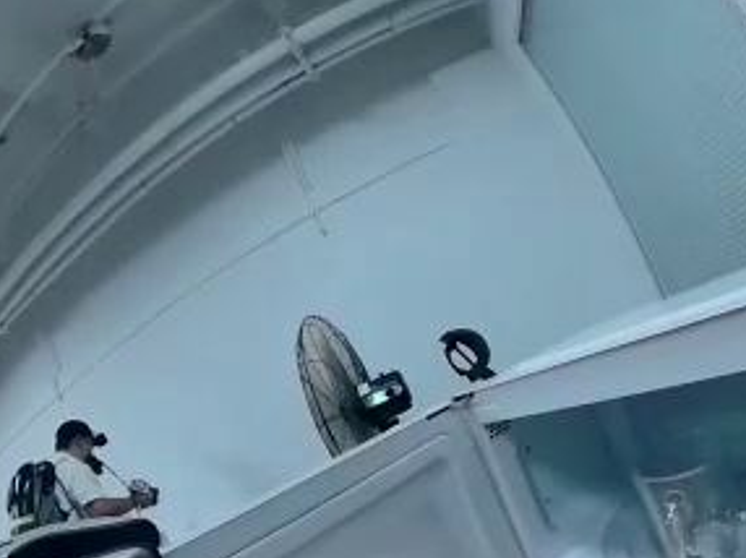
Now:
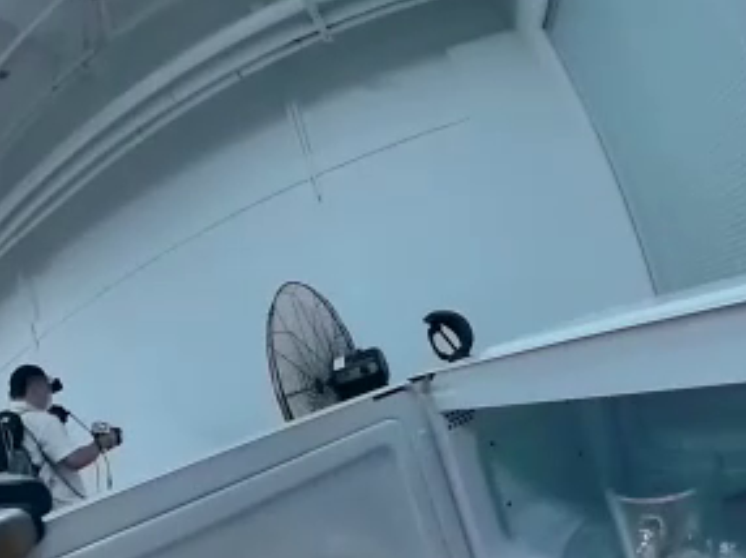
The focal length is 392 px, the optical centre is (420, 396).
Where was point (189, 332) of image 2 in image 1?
[210, 373]
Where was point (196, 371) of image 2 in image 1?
[221, 410]
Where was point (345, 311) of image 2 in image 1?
[355, 340]
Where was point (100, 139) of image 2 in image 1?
[105, 195]
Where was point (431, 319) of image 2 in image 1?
[447, 338]
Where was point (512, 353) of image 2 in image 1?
[536, 371]
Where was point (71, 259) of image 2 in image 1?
[87, 313]
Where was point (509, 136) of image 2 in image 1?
[500, 152]
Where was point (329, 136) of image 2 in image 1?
[327, 171]
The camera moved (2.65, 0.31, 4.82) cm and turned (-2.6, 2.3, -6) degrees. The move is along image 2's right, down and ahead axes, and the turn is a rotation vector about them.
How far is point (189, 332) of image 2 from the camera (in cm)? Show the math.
In image 1: (210, 373)
Lens distortion: too large to triangulate
Depth ≈ 206.2 cm
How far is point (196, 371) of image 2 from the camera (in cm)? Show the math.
In image 1: (221, 410)
Lens distortion: too large to triangulate
Depth ≈ 208.1 cm
